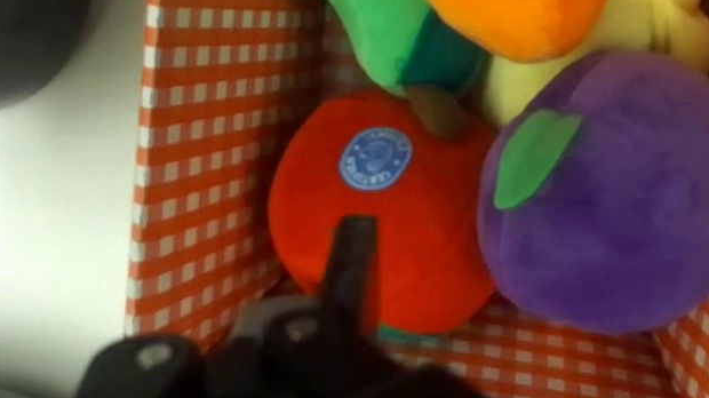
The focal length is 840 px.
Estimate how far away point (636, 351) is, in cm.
30.1
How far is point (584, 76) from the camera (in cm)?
20.7
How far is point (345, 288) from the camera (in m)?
0.13
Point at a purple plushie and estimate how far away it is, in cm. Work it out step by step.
Pixel: (611, 223)
Opposite edges: (613, 52), (613, 333)
Span in the image = 333 − 52 = 281 px
Actual span ≈ 7.0 cm
Depth = focal length × actual span ÷ span in the image = 840 × 7.0 ÷ 281 = 20.9 cm
